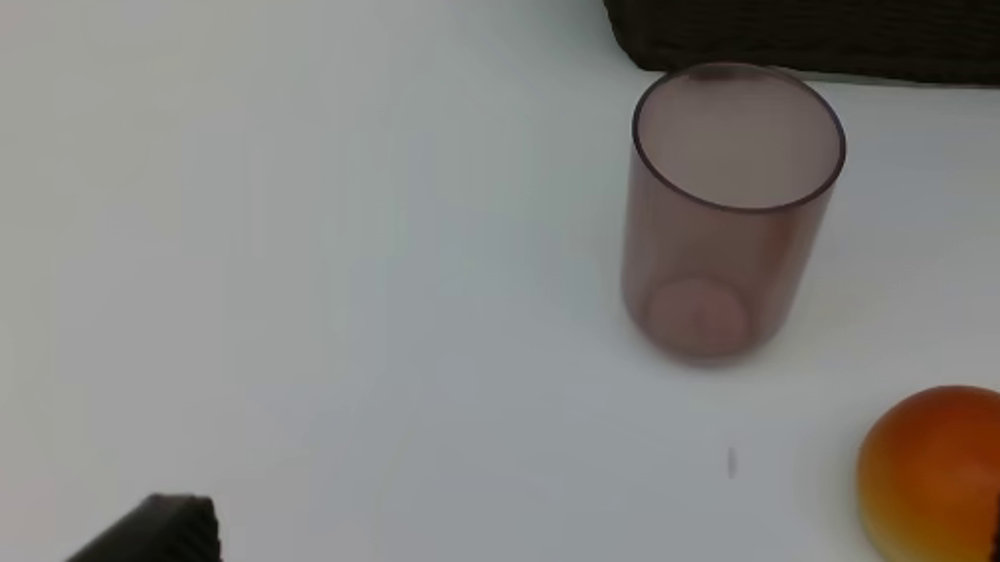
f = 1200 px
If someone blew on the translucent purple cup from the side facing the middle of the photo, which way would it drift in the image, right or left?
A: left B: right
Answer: B
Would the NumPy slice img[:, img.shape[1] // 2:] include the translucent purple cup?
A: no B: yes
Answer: B
